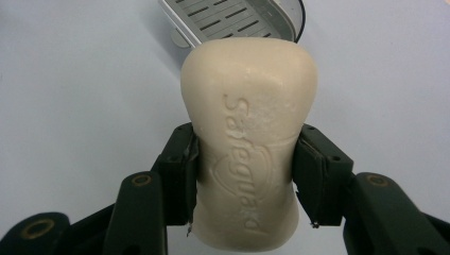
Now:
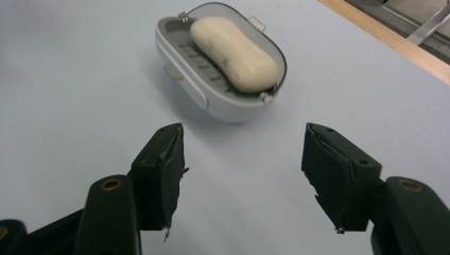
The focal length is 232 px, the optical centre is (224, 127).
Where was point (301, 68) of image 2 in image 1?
[325, 13]
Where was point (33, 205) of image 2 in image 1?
[60, 156]
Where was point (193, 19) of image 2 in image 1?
out of view
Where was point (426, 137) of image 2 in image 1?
[447, 94]
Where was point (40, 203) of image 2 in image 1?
[66, 154]
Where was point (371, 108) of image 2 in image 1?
[395, 62]
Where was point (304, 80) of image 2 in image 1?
[326, 28]
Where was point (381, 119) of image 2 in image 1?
[403, 74]
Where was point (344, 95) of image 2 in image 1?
[368, 46]
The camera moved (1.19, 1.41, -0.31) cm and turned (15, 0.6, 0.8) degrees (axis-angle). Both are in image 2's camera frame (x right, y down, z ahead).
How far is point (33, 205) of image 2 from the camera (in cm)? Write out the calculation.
Match in image 1: (60, 156)
Lens distortion: small
With the camera's turn undone = (60, 156) rotated by (-15, -0.6, -0.8) degrees = (45, 224)
Parallax in y = 224 − 205 = 19 px
Pixels from centre = 224 − 127 = 97 px
Depth = (focal length × move down − pixels from centre × move ahead) / parallax = (232 × 1.41 − 97 × (-0.31)) / 19 = (327.12 − (-30.07)) / 19 = 357.19 / 19 = 18.8 cm
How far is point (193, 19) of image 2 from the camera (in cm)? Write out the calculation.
Match in image 1: out of view, so can't triangulate
Depth ≈ 23.0 cm
